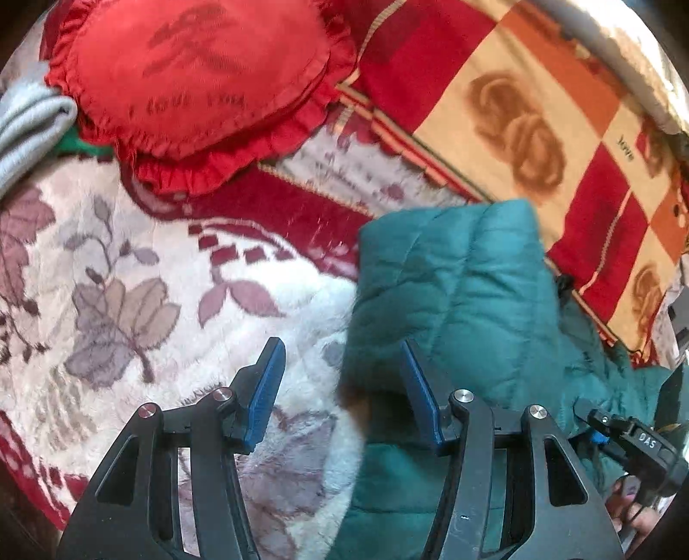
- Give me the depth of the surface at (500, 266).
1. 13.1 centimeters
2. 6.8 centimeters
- 1. 13.1 centimeters
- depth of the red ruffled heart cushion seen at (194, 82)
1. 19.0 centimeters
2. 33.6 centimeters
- 1. 19.0 centimeters
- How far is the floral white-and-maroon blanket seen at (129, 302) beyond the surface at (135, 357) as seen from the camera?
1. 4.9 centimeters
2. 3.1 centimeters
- 2. 3.1 centimeters
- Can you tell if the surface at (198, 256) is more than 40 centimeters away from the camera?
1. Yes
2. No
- 2. No
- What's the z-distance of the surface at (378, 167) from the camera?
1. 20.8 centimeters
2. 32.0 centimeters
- 2. 32.0 centimeters
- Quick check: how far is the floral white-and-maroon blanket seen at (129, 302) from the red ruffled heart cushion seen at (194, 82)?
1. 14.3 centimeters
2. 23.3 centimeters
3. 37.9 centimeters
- 2. 23.3 centimeters
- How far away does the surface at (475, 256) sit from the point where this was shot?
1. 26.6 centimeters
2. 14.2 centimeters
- 2. 14.2 centimeters
